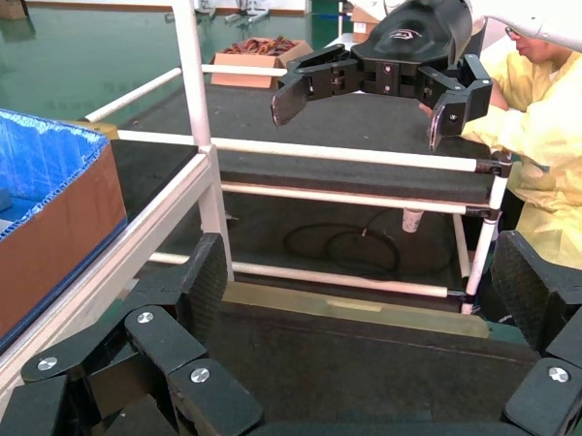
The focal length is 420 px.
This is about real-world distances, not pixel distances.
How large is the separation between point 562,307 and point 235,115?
1456mm

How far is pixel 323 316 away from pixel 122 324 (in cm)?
50.7

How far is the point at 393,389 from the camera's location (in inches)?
19.48

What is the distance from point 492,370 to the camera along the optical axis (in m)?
0.511

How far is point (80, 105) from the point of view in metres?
2.986

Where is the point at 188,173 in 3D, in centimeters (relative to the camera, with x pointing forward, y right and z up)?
(55.4, -12.8, 5.6)

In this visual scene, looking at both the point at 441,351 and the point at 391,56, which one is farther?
the point at 441,351

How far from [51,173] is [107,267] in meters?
0.107

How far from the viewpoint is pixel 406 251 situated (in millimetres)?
1356

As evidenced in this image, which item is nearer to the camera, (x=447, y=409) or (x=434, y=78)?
(x=434, y=78)

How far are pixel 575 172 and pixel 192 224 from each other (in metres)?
1.217

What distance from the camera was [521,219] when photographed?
123.7cm

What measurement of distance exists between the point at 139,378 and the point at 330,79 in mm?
261

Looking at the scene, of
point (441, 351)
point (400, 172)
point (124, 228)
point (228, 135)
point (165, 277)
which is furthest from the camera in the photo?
point (228, 135)

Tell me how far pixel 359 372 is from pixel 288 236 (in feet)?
3.054

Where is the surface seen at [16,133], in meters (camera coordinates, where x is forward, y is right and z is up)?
(0.418, -0.252, 0.079)

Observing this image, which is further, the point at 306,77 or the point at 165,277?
the point at 306,77

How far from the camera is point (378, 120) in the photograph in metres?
1.384

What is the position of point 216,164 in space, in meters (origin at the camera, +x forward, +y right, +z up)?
(0.637, -0.107, 0.079)

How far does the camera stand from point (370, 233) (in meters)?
1.444

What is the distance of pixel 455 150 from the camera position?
112.5 cm

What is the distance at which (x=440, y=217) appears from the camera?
4.953ft

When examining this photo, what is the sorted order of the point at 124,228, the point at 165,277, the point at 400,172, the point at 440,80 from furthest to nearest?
the point at 400,172
the point at 124,228
the point at 440,80
the point at 165,277
